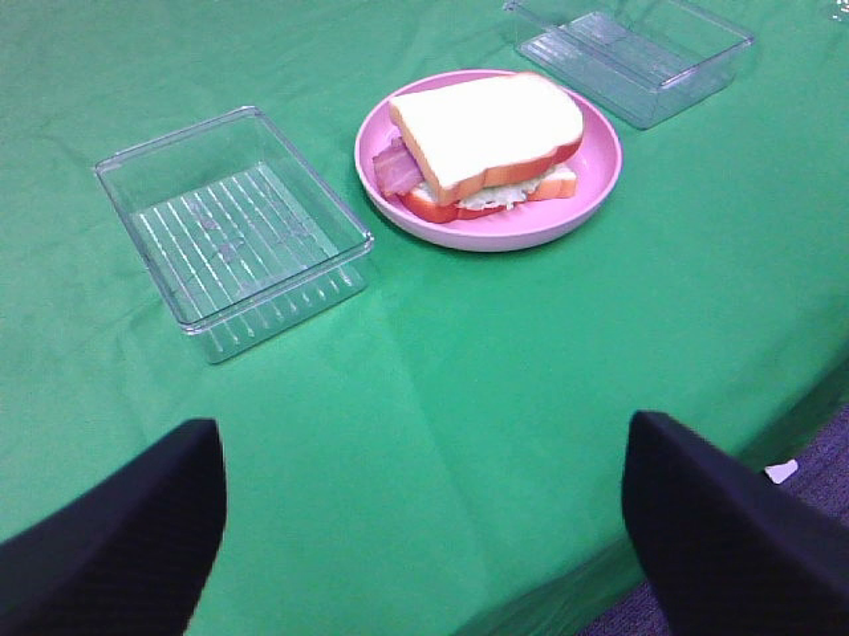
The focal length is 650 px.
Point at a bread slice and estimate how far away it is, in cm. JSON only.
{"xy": [491, 131], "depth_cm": 50.0}
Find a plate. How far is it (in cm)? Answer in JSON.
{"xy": [532, 224], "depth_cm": 49.9}
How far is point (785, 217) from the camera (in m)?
0.508
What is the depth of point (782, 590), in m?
0.074
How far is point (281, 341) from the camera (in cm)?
43.8
